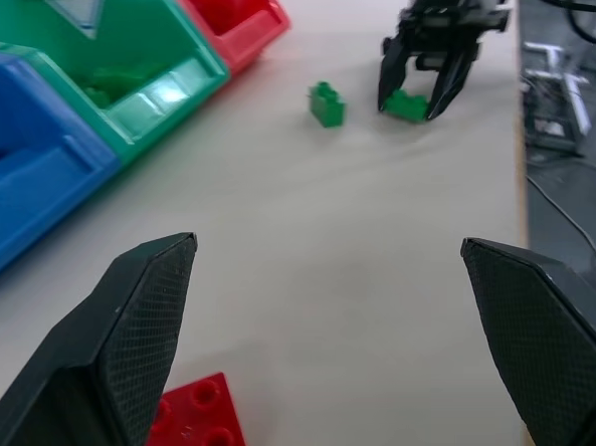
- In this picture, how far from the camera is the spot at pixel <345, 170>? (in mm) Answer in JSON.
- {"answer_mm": 257}
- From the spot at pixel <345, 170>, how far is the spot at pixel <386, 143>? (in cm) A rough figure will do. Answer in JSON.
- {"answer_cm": 4}
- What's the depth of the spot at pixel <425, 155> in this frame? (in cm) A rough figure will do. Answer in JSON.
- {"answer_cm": 27}
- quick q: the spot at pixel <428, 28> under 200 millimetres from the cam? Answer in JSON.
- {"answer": false}
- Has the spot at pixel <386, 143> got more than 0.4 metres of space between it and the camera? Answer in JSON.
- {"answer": false}
